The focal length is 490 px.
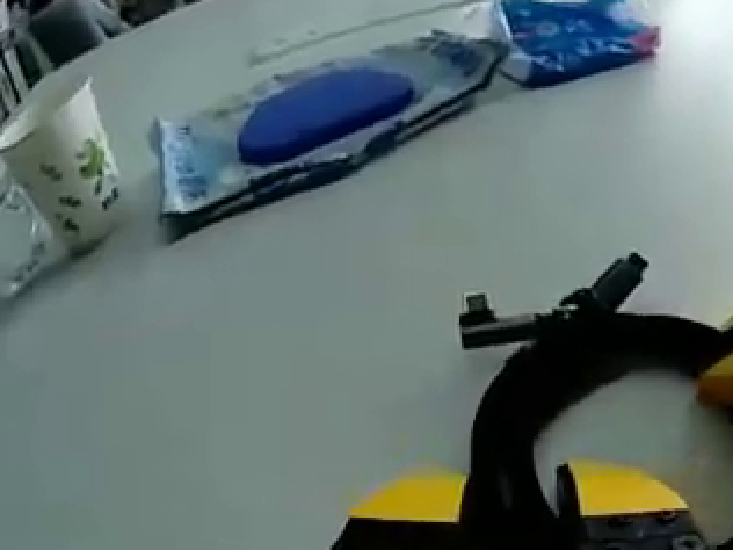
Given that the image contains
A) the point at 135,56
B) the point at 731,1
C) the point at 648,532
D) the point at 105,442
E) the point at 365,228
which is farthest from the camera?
the point at 135,56

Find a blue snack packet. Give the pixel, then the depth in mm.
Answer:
(574,35), 295 mm

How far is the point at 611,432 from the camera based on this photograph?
0.404 ft

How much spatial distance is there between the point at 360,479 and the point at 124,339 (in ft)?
0.423

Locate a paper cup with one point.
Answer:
(63, 156)

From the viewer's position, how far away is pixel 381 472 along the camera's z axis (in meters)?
0.135

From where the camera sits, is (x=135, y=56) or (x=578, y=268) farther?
(x=135, y=56)

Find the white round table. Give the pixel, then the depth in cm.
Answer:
[179,391], 17.4 cm

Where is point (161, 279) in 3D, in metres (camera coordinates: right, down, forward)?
(-0.100, 0.003, 0.222)

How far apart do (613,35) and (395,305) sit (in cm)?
27.2

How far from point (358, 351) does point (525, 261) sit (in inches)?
2.79

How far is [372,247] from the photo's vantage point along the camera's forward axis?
202mm

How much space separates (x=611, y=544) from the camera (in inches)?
2.47

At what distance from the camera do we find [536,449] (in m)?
0.127

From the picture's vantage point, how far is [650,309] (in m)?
0.148

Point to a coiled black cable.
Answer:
[655, 356]

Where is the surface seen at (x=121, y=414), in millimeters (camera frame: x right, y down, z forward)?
(-100, 53, 172)

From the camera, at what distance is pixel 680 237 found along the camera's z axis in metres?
0.166

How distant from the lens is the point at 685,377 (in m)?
0.127

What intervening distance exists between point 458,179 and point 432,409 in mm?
118

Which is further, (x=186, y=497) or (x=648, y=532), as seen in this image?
(x=186, y=497)
